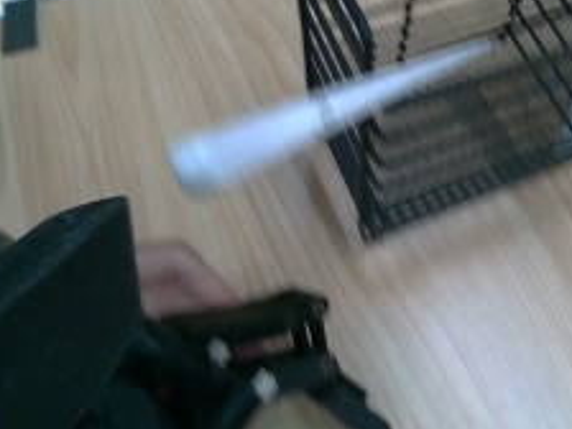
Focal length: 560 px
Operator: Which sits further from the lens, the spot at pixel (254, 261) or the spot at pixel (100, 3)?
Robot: spot at pixel (100, 3)
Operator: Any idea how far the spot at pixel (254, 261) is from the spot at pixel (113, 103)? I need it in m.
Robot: 0.128
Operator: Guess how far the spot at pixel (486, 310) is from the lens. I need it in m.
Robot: 0.246
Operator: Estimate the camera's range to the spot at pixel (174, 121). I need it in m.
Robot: 0.311
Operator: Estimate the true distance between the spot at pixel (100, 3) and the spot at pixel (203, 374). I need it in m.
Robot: 0.272
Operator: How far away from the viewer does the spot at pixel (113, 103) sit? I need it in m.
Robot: 0.322
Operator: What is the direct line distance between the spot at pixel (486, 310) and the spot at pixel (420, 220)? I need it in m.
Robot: 0.053
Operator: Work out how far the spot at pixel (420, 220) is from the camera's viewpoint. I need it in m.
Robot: 0.268
